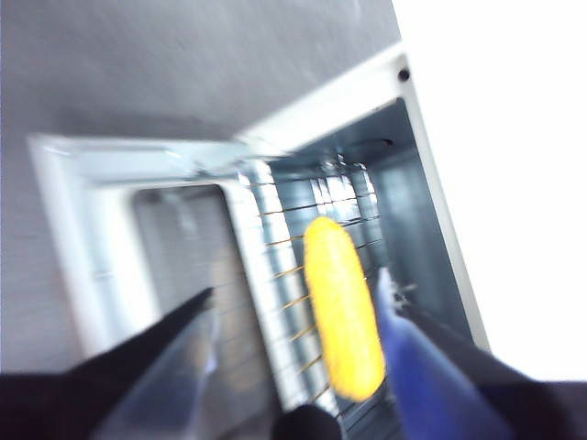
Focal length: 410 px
1. How far do the arm's fingertips sit from the corn seen at x=344, y=316, in mm?
about 182 millimeters
